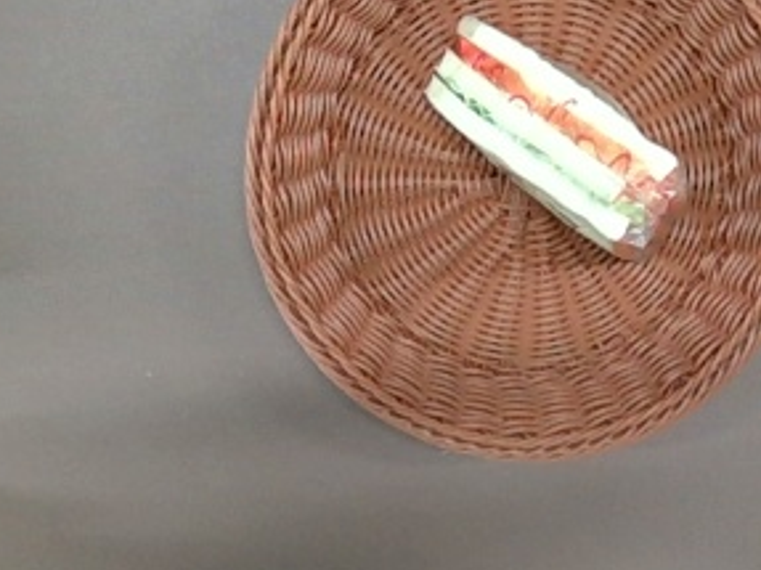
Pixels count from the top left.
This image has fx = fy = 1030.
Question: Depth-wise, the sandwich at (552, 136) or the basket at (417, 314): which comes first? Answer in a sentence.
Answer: The sandwich is closer.

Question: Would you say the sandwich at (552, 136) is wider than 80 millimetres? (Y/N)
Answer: N.

